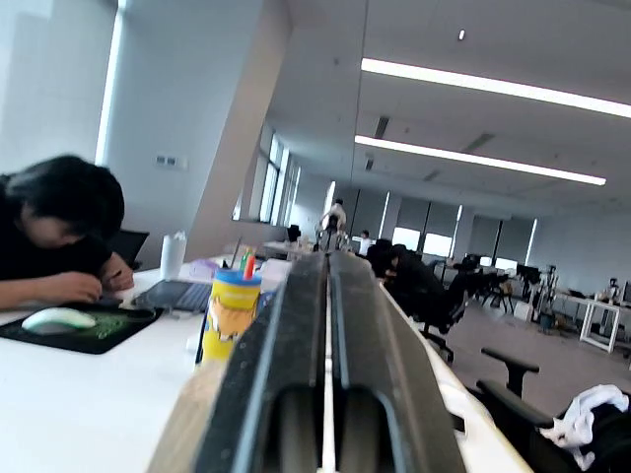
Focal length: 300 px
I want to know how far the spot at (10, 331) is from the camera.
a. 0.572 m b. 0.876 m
a
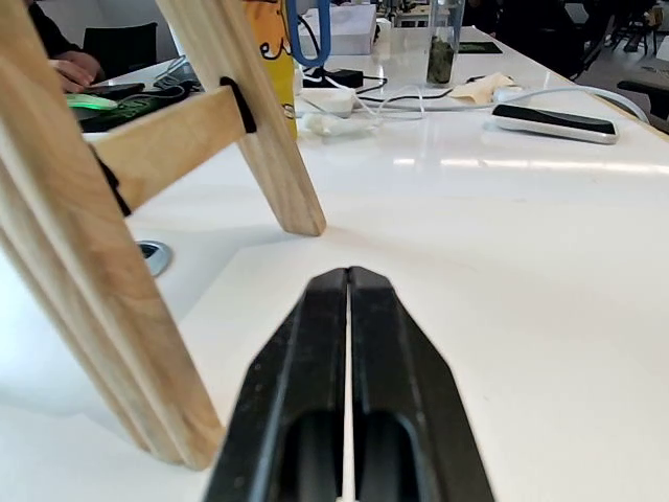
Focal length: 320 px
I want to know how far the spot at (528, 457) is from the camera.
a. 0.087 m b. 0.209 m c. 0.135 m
c
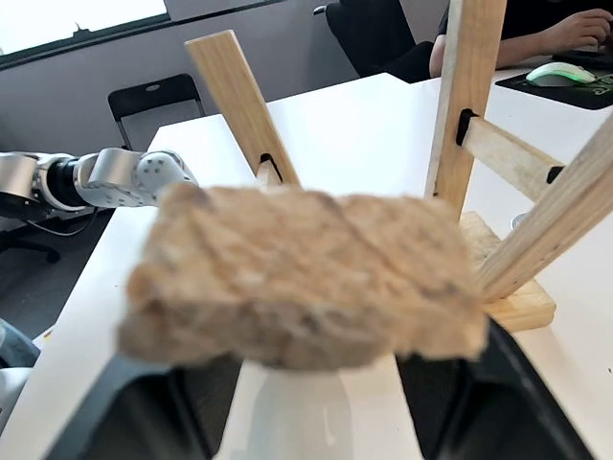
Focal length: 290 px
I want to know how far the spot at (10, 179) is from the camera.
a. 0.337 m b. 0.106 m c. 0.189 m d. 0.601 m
a
